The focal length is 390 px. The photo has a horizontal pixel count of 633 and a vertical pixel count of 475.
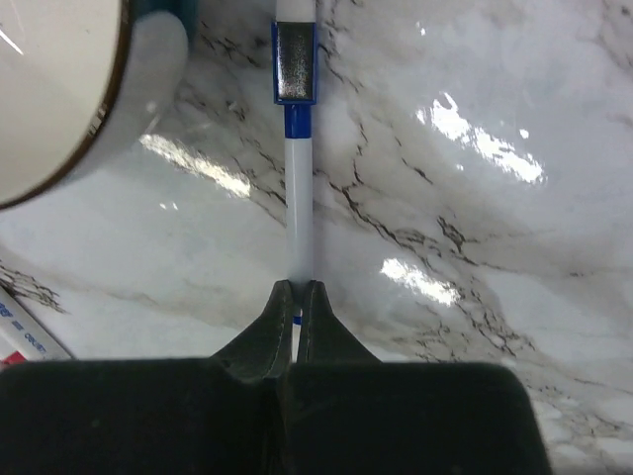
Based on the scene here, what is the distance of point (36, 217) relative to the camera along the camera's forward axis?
162 millimetres

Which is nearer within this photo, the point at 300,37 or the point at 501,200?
the point at 300,37

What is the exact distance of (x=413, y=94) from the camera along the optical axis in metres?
0.125

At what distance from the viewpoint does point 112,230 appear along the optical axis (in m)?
0.160

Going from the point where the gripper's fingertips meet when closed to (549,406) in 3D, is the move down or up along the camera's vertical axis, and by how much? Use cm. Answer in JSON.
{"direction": "down", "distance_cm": 5.5}

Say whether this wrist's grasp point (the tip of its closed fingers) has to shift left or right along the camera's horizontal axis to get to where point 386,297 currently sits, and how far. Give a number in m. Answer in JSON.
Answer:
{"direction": "right", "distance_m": 0.033}

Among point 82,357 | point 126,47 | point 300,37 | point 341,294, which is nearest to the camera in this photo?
point 126,47

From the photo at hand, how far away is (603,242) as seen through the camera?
0.451 feet

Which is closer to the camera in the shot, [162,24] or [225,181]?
[162,24]

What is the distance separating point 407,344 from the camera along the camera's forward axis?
0.166 m

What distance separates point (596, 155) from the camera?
4.95 inches

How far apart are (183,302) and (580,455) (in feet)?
0.650

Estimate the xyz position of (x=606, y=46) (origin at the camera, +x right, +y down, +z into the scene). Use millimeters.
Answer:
(84, -57, 113)

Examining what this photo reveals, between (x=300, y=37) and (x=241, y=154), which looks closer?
(x=300, y=37)

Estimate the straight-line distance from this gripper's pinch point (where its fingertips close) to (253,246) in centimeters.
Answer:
2.7

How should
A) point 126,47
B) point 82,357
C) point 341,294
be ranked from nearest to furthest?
point 126,47 → point 341,294 → point 82,357

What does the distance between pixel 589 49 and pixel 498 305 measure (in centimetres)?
9.2

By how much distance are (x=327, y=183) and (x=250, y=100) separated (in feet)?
0.127

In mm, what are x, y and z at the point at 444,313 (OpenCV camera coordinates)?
(51, 30, 158)

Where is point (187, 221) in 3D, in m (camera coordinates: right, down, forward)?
(-0.052, -0.007, 0.154)

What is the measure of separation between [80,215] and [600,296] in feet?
0.684

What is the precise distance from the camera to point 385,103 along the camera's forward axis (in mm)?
127

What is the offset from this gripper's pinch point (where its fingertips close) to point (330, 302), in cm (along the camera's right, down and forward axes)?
(1.1, 0.6, 1.3)

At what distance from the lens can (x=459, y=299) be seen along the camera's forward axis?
0.154 meters

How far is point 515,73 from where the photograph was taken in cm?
11.9

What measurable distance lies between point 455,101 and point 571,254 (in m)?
0.072

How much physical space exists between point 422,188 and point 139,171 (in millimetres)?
106
